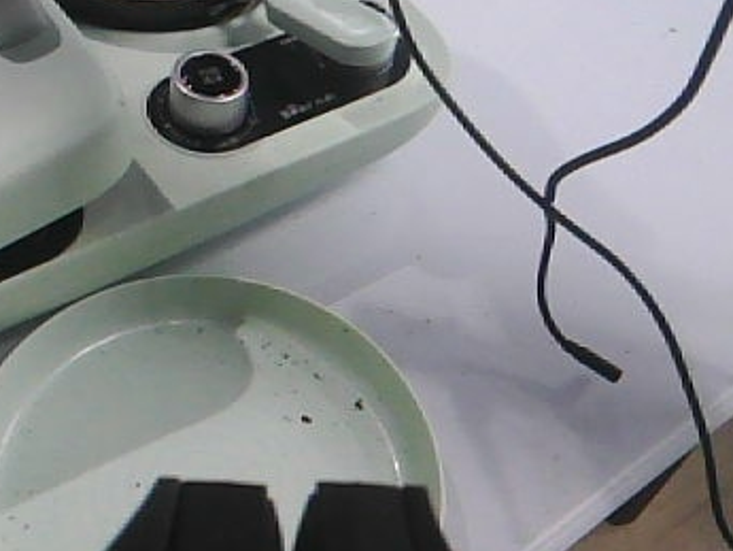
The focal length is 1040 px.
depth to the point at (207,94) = 440 millimetres
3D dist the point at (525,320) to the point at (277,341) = 122 millimetres
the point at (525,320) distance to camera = 496 millimetres
